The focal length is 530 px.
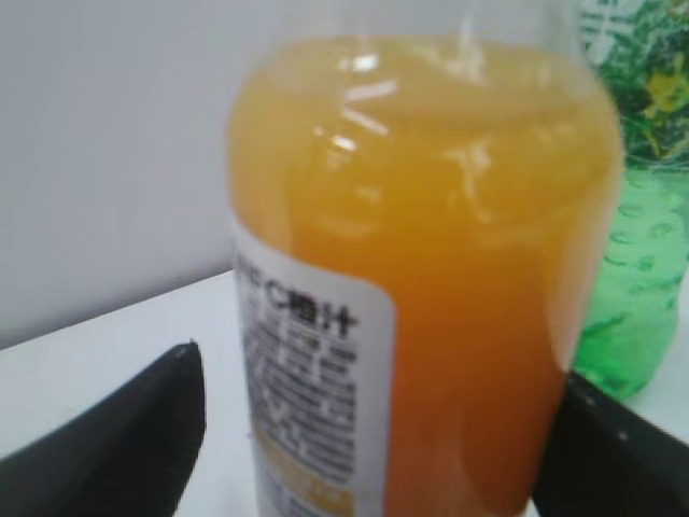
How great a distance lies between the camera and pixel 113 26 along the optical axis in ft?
0.593

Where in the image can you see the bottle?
[431,268]

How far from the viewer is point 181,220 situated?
0.229 metres

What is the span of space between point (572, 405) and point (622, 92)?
0.299 feet

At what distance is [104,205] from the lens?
0.676 feet

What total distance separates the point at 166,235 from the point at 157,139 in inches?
1.66

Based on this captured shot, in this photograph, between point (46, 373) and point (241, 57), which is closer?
point (46, 373)

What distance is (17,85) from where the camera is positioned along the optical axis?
0.171 meters

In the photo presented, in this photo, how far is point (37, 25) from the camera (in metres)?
0.167

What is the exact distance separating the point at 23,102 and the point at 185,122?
0.056 meters

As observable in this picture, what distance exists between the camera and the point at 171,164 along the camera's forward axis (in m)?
0.216

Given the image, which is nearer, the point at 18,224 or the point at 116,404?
the point at 116,404

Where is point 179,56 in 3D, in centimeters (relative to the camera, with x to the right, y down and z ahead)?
(-6.3, -7.0, 19.9)

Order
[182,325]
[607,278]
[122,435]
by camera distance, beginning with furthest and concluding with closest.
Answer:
[182,325], [607,278], [122,435]

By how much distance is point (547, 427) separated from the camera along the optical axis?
10.1 cm

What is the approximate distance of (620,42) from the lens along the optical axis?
13.8 centimetres

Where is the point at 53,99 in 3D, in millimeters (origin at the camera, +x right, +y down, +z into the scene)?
(-99, -48, 179)

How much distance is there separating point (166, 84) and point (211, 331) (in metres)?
0.094
